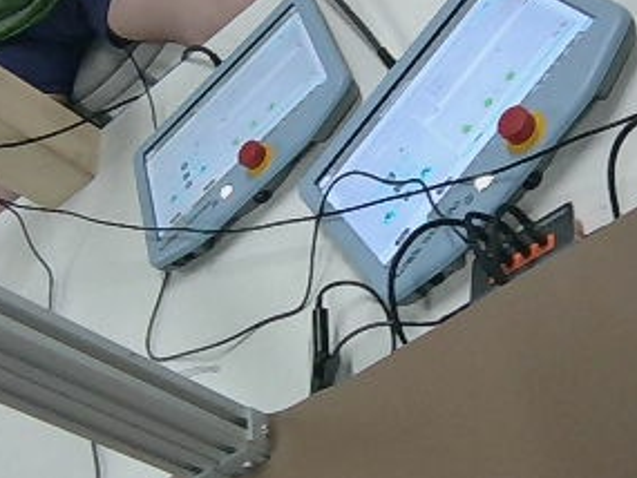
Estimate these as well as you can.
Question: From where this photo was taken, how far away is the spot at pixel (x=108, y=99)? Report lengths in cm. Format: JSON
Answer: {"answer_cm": 157.9}

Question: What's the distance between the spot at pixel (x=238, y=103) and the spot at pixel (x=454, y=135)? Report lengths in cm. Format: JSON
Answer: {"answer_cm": 35.3}

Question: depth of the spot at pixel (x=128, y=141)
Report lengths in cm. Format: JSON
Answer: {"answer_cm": 135.7}

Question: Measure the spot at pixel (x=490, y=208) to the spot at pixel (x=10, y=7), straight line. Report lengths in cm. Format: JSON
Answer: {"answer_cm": 102.9}

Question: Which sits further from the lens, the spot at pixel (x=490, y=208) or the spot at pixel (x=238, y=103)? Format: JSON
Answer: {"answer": "spot at pixel (x=238, y=103)"}

